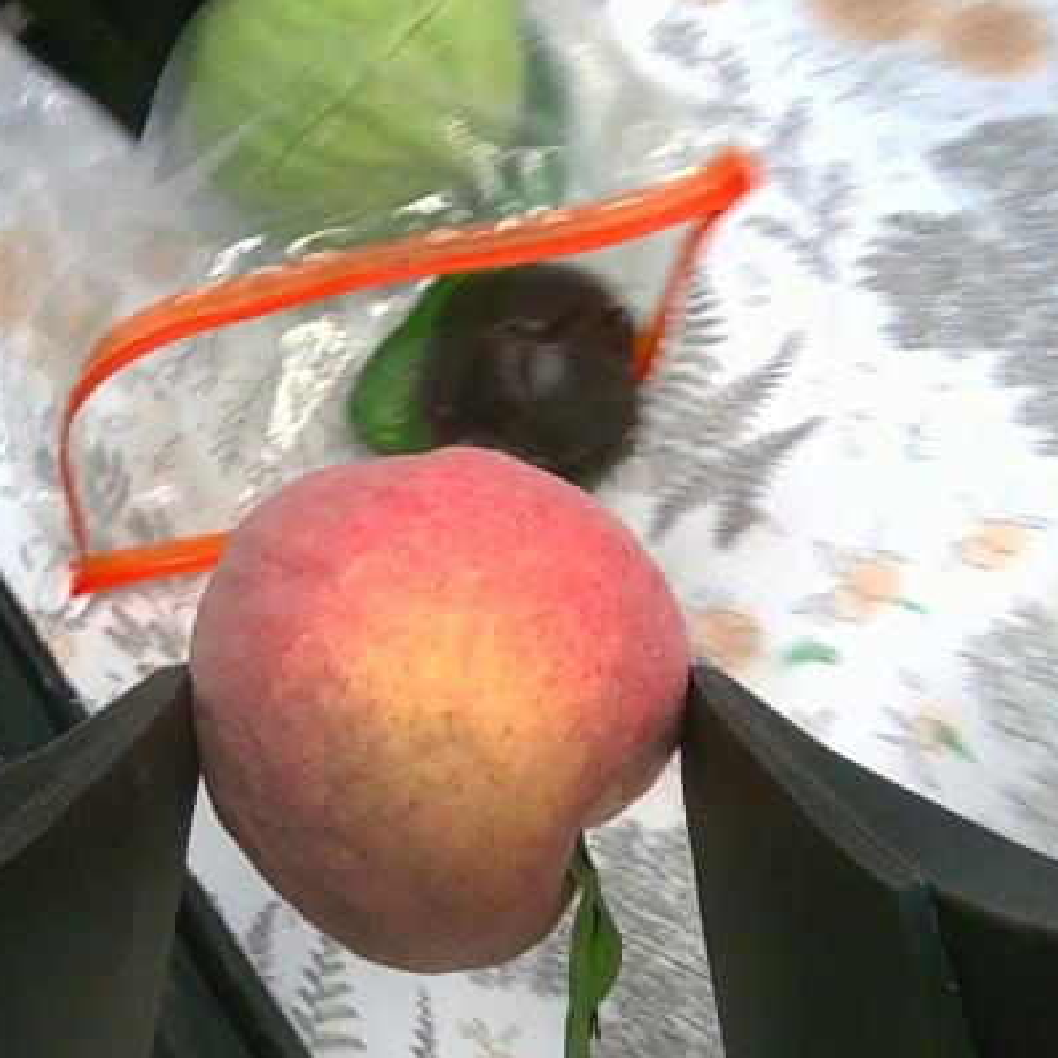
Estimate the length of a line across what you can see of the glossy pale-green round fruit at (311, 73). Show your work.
Real span ≈ 8.9 cm
Endpoints: (190, 73), (527, 73)
Span in pixels = 527 − 190 = 337 px
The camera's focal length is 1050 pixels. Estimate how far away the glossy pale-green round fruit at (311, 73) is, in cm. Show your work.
Depth = focal length × real span ÷ span in pixels = 1050 × 8.9 ÷ 337 = 27.7 cm
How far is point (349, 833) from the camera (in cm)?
11.9
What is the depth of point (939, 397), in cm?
29.4
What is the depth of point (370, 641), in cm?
12.0
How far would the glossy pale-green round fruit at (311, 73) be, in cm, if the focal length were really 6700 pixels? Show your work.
Depth = focal length × real span ÷ span in pixels = 6700 × 8.9 ÷ 337 = 176.9 cm
